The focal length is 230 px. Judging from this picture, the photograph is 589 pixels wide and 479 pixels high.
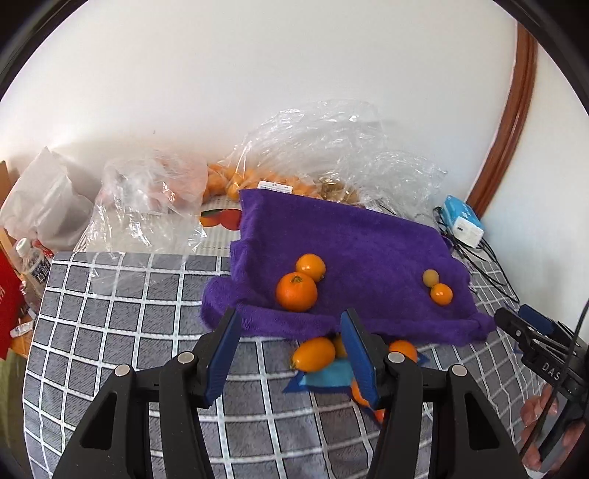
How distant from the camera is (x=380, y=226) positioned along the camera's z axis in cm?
35.8

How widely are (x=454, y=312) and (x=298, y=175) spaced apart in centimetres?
34.0

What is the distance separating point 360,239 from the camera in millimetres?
345

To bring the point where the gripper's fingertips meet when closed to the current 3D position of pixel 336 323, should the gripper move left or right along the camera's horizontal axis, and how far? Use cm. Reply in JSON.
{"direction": "right", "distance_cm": 4.4}

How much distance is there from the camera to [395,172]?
0.391 metres

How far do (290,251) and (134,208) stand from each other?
0.221 m

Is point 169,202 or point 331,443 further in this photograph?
point 169,202

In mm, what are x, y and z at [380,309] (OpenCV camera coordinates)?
(109, 66, 256)

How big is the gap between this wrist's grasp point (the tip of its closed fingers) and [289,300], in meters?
0.086

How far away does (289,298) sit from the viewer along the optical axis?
0.708 ft

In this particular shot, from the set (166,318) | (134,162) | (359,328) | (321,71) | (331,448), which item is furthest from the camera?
(321,71)

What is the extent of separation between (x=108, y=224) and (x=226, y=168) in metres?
0.213

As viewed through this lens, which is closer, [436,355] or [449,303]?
[436,355]

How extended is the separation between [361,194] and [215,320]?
0.310 meters

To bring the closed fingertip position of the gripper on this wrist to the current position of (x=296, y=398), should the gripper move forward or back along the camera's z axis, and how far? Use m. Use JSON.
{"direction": "forward", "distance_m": 0.043}

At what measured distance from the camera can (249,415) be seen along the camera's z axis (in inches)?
6.11

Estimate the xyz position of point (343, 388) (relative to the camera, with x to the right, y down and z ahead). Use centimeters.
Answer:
(5.1, 12.8, 18.7)

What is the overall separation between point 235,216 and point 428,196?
412 mm

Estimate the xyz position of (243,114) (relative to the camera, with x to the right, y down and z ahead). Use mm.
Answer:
(-86, -258, 349)

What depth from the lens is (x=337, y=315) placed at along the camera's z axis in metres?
0.239

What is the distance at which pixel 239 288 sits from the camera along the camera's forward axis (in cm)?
19.8

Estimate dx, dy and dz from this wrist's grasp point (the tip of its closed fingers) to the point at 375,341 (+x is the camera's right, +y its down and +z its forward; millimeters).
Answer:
(35, 1, -46)

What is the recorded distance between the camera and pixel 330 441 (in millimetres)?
145

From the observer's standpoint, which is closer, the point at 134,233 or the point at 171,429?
the point at 171,429

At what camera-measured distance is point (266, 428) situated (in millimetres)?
149

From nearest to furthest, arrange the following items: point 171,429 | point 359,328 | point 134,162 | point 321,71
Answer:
point 171,429 → point 359,328 → point 134,162 → point 321,71

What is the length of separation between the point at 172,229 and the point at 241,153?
0.178 m
